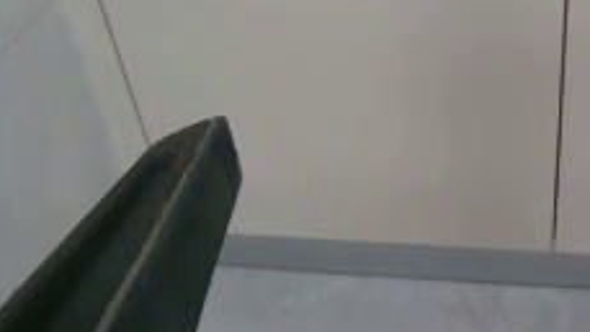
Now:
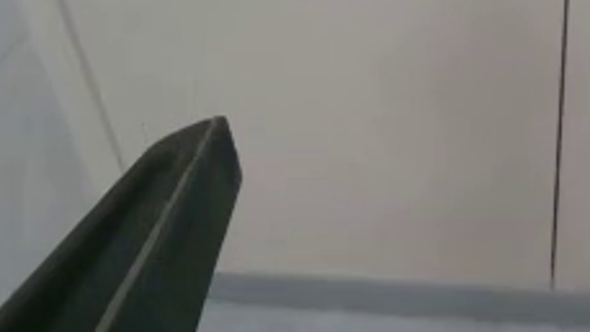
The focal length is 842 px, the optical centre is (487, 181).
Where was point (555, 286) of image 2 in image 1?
[556, 248]
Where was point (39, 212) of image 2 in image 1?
[65, 171]
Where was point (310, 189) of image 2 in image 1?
[323, 152]
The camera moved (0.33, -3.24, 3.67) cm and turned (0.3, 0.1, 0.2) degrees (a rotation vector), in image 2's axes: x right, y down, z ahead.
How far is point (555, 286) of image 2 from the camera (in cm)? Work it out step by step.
In image 1: (556, 248)
Lens distortion: small
Without the rotation = (556, 248) rotated by (-0.3, -0.1, -0.2) degrees = (555, 252)
Disparity in y = 252 - 286 = -34 px
Pixels from centre = 252 - 181 = 71 px
Depth = (focal length × move down - pixels from centre × move ahead) / disparity = (842 × (-3.24) - 71 × 3.67) / (-34) = (-2728.08 - 260.57) / (-34) = -2988.65 / (-34) = 87.9 cm
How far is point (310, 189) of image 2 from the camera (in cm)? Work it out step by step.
In image 1: (323, 152)
Lens distortion: small
Without the rotation = (323, 152) rotated by (-0.3, -0.1, -0.2) degrees = (321, 157)
Disparity in y = 157 - 189 = -32 px
Pixels from centre = 157 - 181 = -24 px
Depth = (focal length × move down - pixels from centre × move ahead) / disparity = (842 × (-3.24) - (-24) × 3.67) / (-32) = (-2728.08 - (-88.08)) / (-32) = -2640 / (-32) = 82.5 cm
